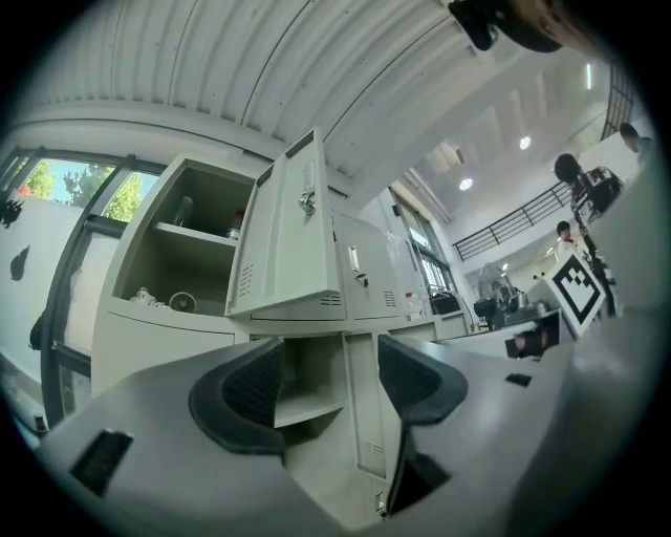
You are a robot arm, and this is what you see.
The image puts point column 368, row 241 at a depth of 0.677 m.
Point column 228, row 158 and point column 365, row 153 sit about 1.225 m from each other.
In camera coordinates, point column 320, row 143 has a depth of 0.299 m.
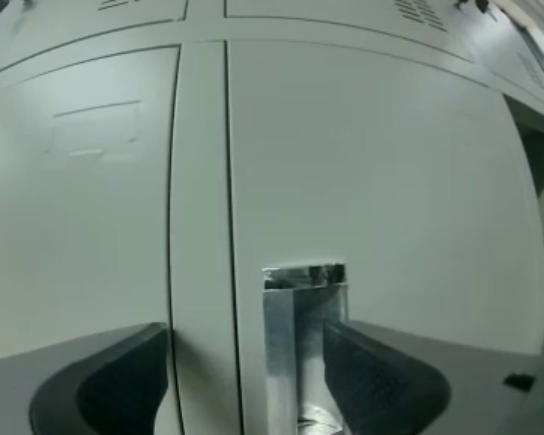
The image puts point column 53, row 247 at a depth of 0.093 m.
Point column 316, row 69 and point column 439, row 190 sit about 0.112 m from each other.
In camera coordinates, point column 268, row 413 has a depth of 0.095 m.
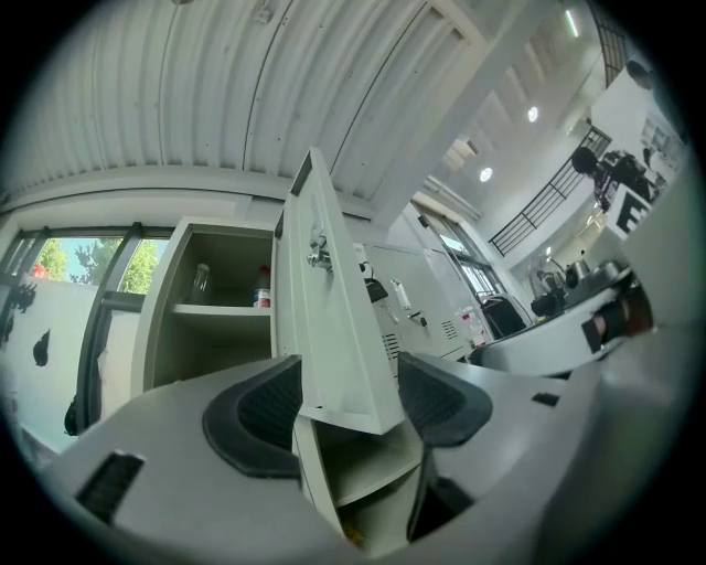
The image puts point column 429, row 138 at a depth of 0.965 m.
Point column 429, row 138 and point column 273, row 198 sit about 1.298 m from each other.
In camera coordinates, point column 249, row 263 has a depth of 0.498 m.
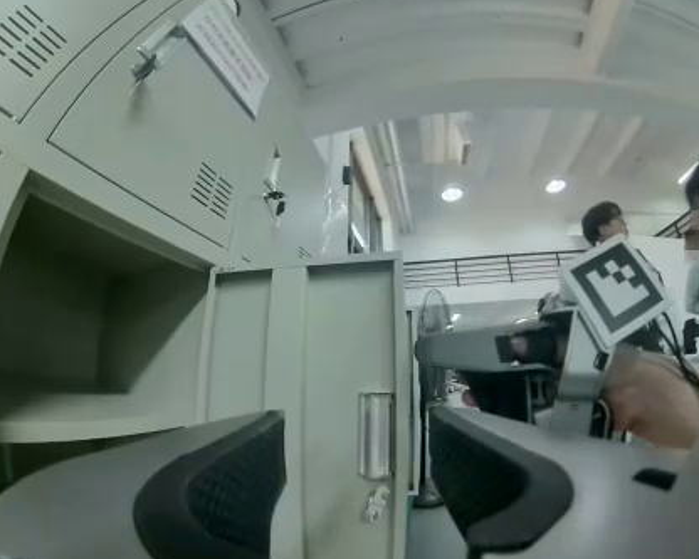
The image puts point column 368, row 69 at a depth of 1.326 m.
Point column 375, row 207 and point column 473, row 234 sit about 2.884 m from each other.
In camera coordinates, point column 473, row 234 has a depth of 6.570 m.
